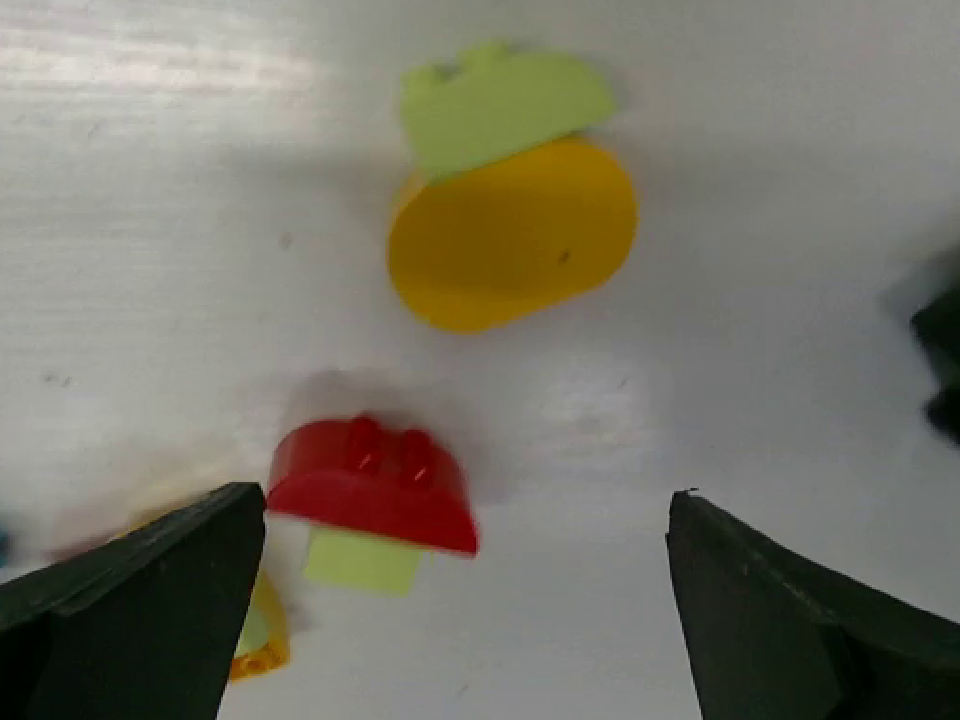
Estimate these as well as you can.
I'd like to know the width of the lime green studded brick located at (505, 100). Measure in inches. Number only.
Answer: 1.0
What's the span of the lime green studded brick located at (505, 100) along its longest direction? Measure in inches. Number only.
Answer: 1.7
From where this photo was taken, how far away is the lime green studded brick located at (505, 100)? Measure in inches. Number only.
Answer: 6.6
